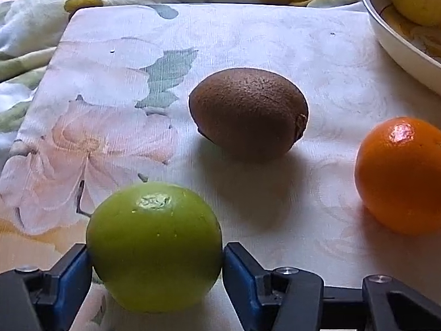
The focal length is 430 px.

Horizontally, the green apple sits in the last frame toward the left.
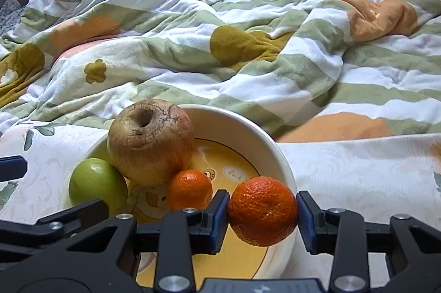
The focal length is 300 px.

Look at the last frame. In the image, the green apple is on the left.
